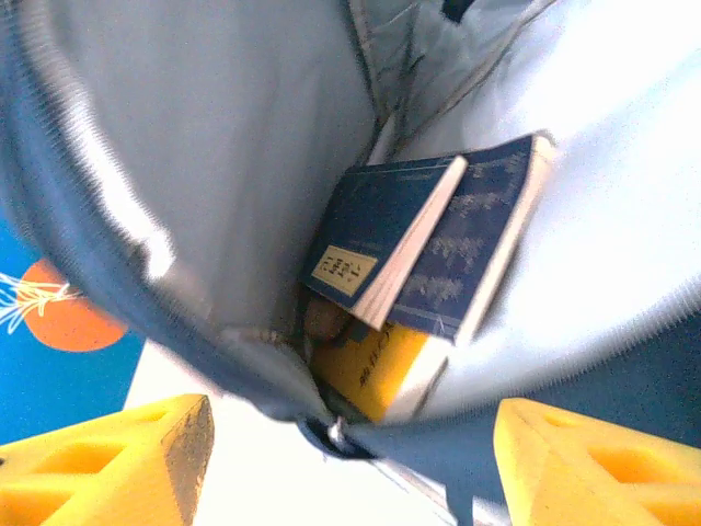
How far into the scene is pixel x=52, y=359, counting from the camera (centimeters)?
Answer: 62.4 cm
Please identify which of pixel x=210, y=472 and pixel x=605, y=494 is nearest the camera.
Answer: pixel x=605, y=494
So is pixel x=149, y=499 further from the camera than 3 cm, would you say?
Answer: yes
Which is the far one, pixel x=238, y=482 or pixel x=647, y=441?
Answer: pixel x=238, y=482
